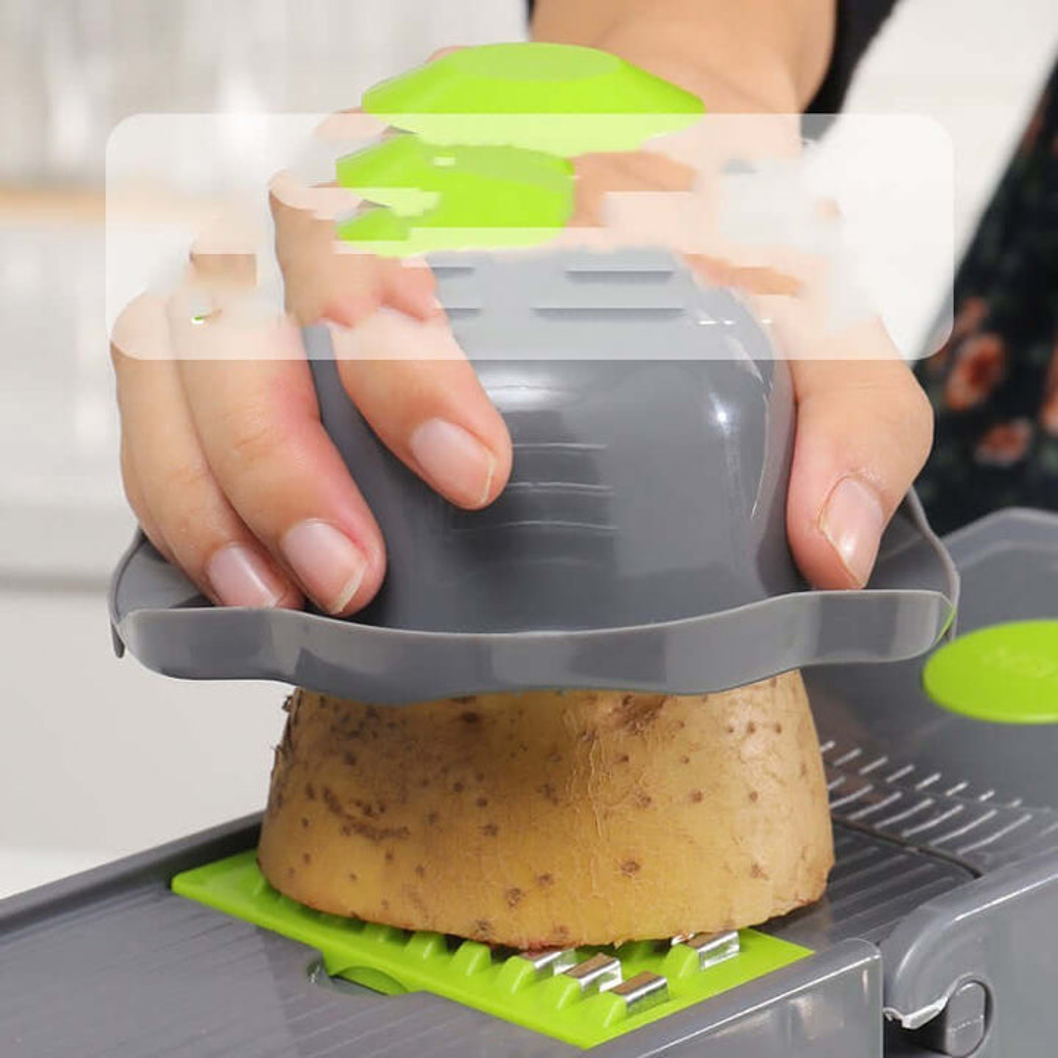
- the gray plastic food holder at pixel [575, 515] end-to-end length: 10.7 cm
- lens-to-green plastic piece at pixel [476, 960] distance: 40.7 cm
